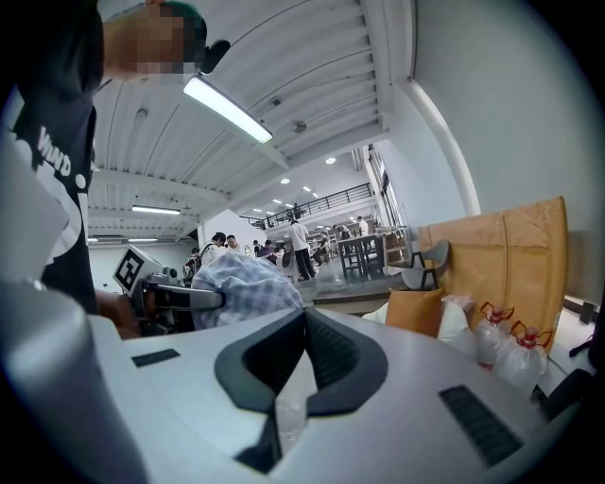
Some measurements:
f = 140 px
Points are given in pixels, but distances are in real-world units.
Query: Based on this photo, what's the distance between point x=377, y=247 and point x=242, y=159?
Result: 303 cm
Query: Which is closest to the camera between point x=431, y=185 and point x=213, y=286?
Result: Point x=213, y=286
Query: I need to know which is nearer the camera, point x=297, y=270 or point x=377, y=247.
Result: Point x=377, y=247
